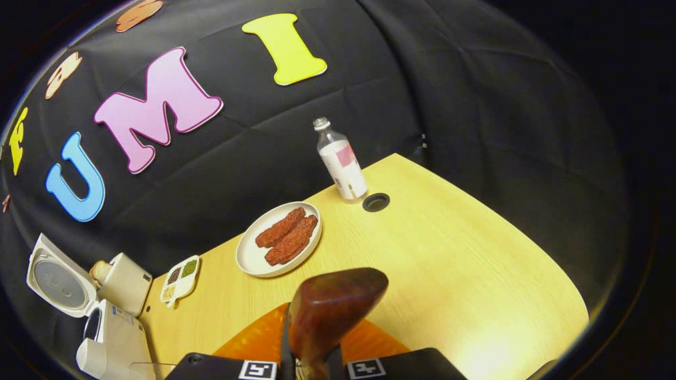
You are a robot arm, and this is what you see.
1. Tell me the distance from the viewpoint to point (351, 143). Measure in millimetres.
643 mm from the camera.
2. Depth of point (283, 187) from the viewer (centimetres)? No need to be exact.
It's about 61 cm away.
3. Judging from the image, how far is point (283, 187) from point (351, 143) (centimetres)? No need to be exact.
About 26 cm.
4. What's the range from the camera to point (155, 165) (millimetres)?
I'd estimate 435 mm.
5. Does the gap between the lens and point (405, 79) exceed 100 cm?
No.
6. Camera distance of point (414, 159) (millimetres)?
The depth is 764 mm.
